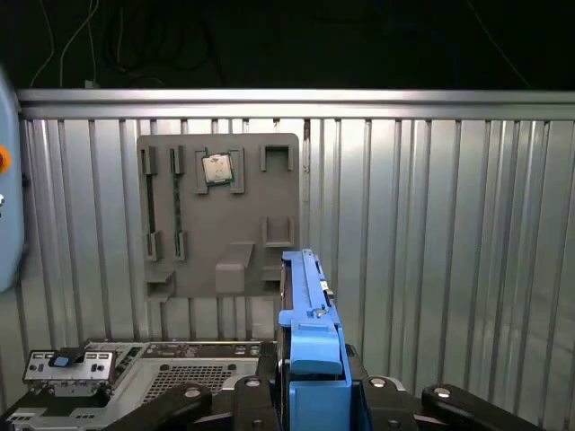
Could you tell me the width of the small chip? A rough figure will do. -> 3 centimetres
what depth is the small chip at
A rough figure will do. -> 45 centimetres
